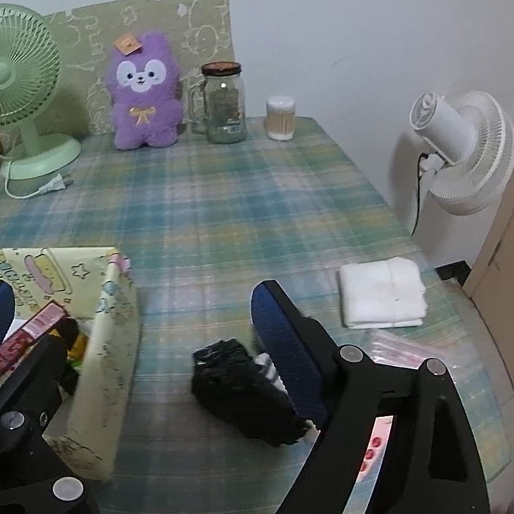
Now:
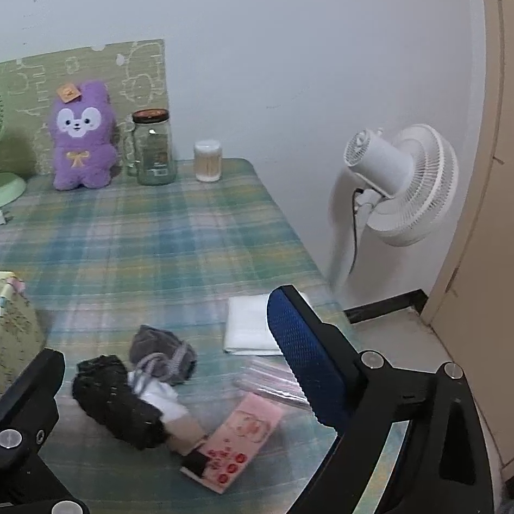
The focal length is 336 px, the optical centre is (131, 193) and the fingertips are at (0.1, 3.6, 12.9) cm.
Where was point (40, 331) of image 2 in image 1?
[138, 315]
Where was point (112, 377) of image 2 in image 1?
[241, 367]
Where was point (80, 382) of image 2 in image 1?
[204, 376]
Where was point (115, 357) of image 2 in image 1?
[235, 341]
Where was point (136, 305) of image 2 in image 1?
[240, 277]
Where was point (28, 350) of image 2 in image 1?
[134, 343]
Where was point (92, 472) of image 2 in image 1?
[221, 480]
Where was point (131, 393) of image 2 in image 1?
[270, 384]
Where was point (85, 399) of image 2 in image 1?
[209, 395]
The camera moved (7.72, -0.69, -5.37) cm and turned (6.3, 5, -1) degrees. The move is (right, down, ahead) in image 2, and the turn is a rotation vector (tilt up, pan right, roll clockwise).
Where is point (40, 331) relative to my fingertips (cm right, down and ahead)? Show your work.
In image 1: (138, 315)
Lens distortion: too large to triangulate
Estimated depth ≈ 32.8 cm
Right of the camera ≈ -9.8 cm
Down from the camera ≈ 14.7 cm
From the fingertips = (right, down, depth) - fingertips = (-9.8, 14.7, 32.8) - (0.1, 3.6, 12.9) = (-9.9, 11.1, 19.9) cm
Would closing now pinch that exact spot? no
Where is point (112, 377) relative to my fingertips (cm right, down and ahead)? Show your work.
In image 1: (241, 367)
Lens distortion: too large to triangulate
Estimated depth ≈ 24.9 cm
Right of the camera ≈ -1.6 cm
Down from the camera ≈ 15.3 cm
From the fingertips = (right, down, depth) - fingertips = (-1.6, 15.3, 24.9) - (0.1, 3.6, 12.9) = (-1.7, 11.7, 12.0) cm
Would closing now pinch that exact spot? no
